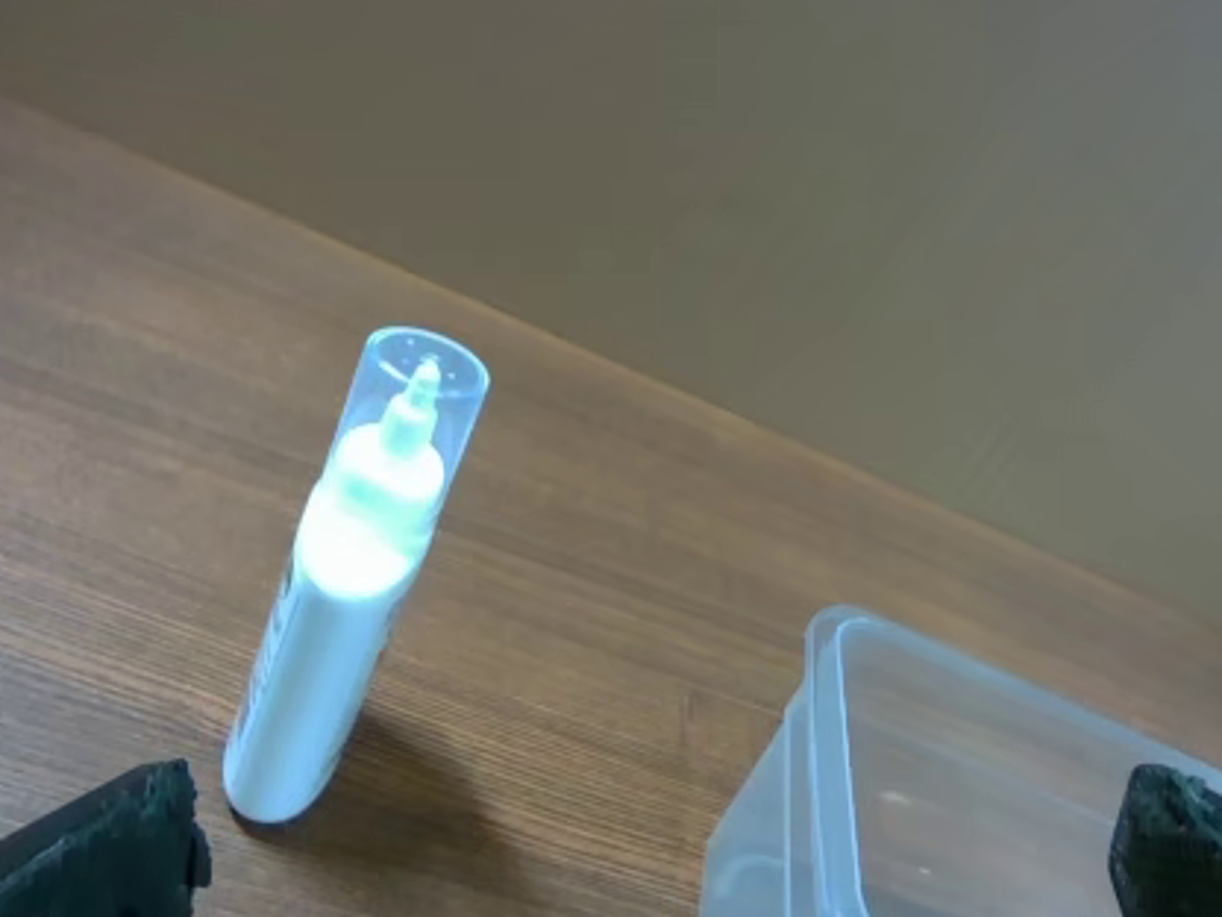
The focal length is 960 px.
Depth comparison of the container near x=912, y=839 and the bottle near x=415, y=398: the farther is the container.
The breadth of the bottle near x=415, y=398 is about 26 mm.
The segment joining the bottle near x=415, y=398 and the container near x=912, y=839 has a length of 222 mm.
